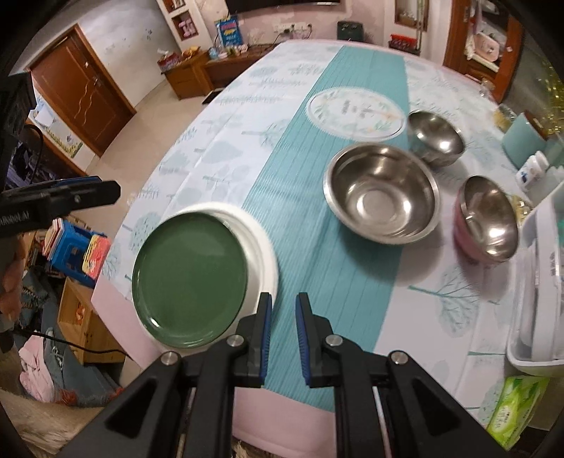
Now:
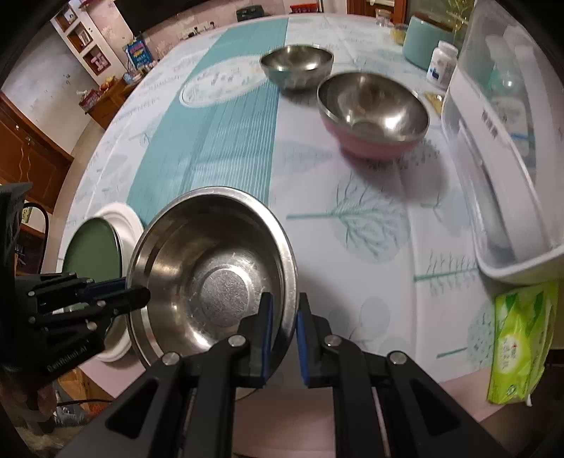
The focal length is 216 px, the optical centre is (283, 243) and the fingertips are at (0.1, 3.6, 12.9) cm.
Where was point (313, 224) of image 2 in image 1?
[424, 297]
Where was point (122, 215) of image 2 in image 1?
[245, 226]
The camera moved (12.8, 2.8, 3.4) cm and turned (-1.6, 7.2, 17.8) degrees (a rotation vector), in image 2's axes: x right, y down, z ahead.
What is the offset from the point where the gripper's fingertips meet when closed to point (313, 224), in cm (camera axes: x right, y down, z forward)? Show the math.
In image 1: (424, 297)
Lens distortion: too large to triangulate
Depth ~ 20.7 cm
Right of the camera = (x - centre x) * depth / focal length = (313 - 283) * 20.7 / 216 = 2.9 cm
Down from the camera = (y - centre y) * depth / focal length = (224 - 243) * 20.7 / 216 = -1.8 cm
From the fingertips = (right, down, depth) - fingertips = (2.9, -1.8, 20.7) - (0.1, 3.6, 12.9) = (2.8, -5.4, 7.8) cm
Is that point where the fingertips would close? no
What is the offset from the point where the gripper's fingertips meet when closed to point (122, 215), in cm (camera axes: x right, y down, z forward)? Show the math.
In image 1: (245, 226)
Lens distortion: too large to triangulate
Depth ~ 23.5 cm
Right of the camera ~ -22.1 cm
Down from the camera ~ -3.8 cm
From the fingertips = (right, down, depth) - fingertips = (-22.1, -3.8, 23.5) - (0.1, 3.6, 12.9) = (-22.2, -7.4, 10.6) cm
Is that point where the fingertips would close? no
